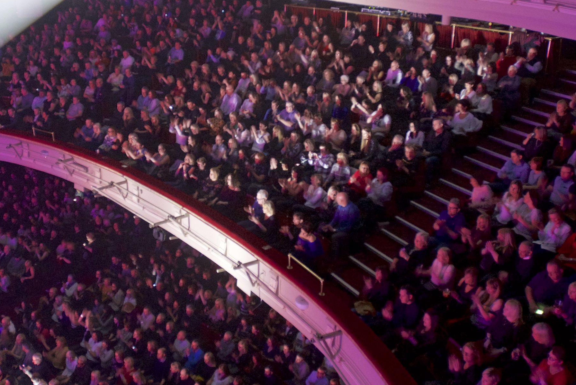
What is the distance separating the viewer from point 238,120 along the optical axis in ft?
30.0

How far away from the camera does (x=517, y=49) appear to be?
8627 mm

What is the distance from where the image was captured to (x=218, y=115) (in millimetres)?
9335

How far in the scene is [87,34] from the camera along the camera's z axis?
13.9m

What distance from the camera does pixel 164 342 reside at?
30.4ft

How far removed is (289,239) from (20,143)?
7359 millimetres

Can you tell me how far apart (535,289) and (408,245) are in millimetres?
1889

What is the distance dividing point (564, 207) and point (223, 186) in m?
4.36

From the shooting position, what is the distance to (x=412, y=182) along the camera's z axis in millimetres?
7429

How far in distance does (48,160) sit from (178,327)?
14.7 feet

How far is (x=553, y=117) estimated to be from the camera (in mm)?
6455

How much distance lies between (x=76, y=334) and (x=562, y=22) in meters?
8.61

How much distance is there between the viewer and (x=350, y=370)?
243 inches

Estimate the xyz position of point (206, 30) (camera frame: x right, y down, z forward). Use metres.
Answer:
(-1.53, -3.01, 11.54)

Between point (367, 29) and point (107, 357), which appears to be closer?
point (107, 357)

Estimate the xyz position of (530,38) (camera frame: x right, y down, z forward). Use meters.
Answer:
(3.15, -2.03, 8.46)

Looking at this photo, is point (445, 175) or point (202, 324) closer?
point (445, 175)

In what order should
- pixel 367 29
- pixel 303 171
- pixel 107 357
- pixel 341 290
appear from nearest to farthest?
pixel 341 290, pixel 303 171, pixel 107 357, pixel 367 29

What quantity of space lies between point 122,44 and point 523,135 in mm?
8658

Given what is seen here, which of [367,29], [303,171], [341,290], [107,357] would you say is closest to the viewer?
[341,290]

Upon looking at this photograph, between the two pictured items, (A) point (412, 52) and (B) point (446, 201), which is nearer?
(B) point (446, 201)

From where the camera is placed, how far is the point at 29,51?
14974 mm

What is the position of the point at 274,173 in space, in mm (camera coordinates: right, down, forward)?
(-192, -261, 8240)
